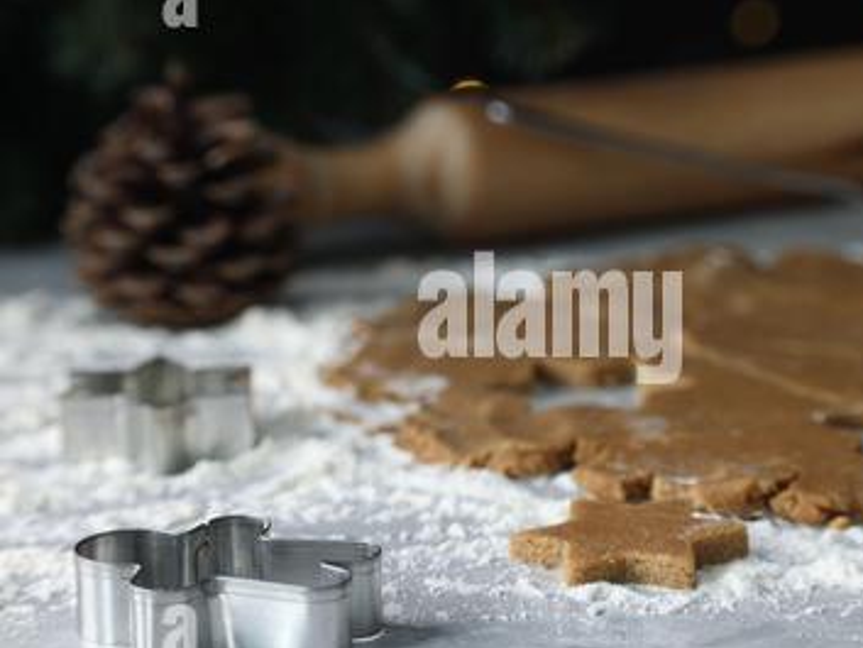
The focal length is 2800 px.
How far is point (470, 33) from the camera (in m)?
1.144
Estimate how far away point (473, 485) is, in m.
0.715
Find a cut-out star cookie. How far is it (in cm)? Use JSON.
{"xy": [631, 544], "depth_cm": 64.8}
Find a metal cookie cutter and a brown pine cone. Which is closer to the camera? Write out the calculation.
Metal cookie cutter: at (228, 595), depth: about 59.8 cm
Brown pine cone: at (179, 211), depth: about 89.6 cm
Compare the depths: 59.8 < 89.6
Closer: metal cookie cutter
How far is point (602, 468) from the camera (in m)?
0.712
